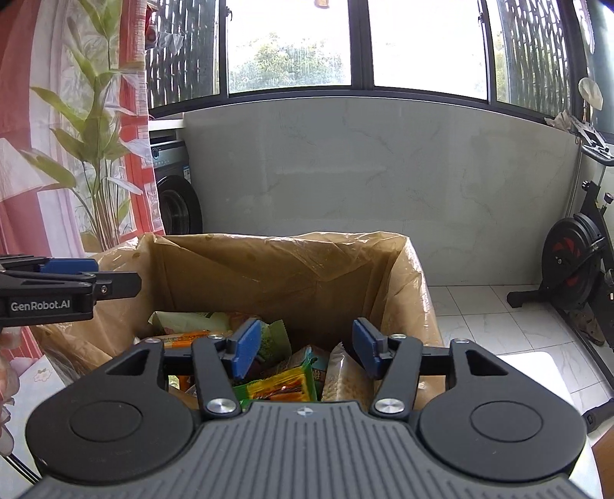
the surface at (157, 106)/the surface at (155, 153) closer to camera: the surface at (155, 153)
the surface at (223, 202)/the surface at (542, 343) closer to camera: the surface at (542, 343)
the surface at (270, 227)/the surface at (281, 131) closer to camera: the surface at (281, 131)
camera-to-surface at (230, 194) distance: 4.7 ft
real distance the surface at (542, 343) to the surface at (155, 153): 6.5 ft
point-to-point distance the surface at (223, 202)–the surface at (230, 194): 0.2 ft
Euclidean the surface at (270, 227)–the surface at (281, 131): 1.6 ft
